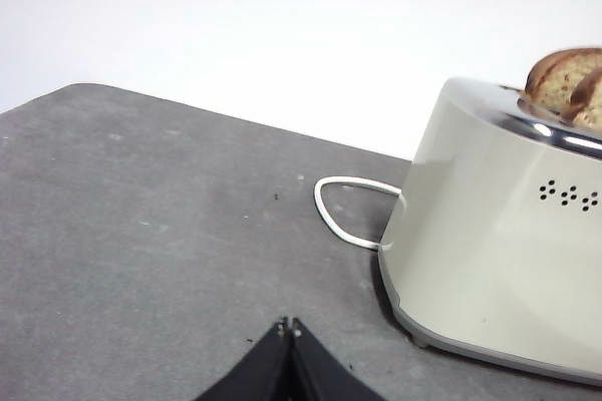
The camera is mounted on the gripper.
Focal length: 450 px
> Seen from the wrist camera, if a straight sideways move brings the gripper against the bread at (554, 77), which side of the bread at (554, 77), right or left, gets touched?
left
> If pixels are streamed from the bottom row upward, does the bread at (554, 77) arrive after the boxy cream-beige toaster at (489, 248)?
yes
> Which of the image's two halves, left or right, should you print if you want the bread at (554, 77) in the print?
right
